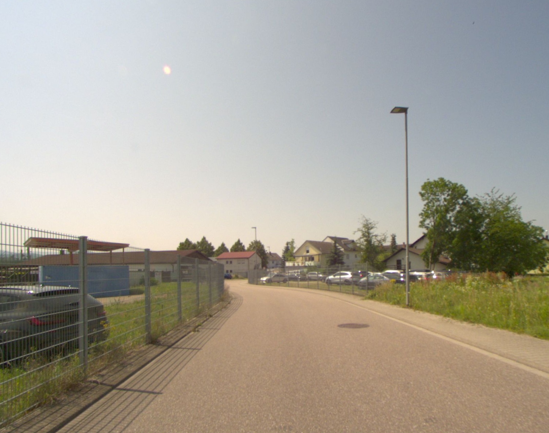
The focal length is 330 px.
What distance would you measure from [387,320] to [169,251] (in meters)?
71.5

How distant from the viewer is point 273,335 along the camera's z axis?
27.4ft

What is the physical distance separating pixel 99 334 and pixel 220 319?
21.4ft

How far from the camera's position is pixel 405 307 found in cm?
1218

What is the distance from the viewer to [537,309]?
6.95m

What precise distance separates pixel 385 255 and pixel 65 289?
60975mm

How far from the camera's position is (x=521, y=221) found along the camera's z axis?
53001 millimetres

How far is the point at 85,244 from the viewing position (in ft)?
96.9

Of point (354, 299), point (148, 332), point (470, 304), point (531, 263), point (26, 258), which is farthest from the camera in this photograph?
point (531, 263)

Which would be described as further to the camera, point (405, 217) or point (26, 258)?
point (405, 217)

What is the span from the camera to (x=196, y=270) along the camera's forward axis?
481 inches

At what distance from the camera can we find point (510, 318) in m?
7.27

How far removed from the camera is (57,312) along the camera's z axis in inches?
169

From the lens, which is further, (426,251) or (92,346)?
(426,251)

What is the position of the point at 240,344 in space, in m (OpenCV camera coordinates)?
(-0.79, 3.00, 7.50)

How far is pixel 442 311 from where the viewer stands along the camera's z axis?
32.4 ft

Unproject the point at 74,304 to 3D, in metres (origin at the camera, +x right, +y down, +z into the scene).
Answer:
(-2.80, 1.26, 4.70)

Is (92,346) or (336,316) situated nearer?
(92,346)

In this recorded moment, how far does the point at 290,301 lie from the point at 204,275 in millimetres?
6420

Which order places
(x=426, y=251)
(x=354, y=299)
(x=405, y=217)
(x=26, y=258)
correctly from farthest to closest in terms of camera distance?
(x=426, y=251), (x=354, y=299), (x=405, y=217), (x=26, y=258)

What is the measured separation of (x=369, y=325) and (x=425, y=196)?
155 ft

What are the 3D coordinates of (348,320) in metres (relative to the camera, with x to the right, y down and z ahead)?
(2.47, 3.42, 10.44)

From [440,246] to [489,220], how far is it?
25.9 ft
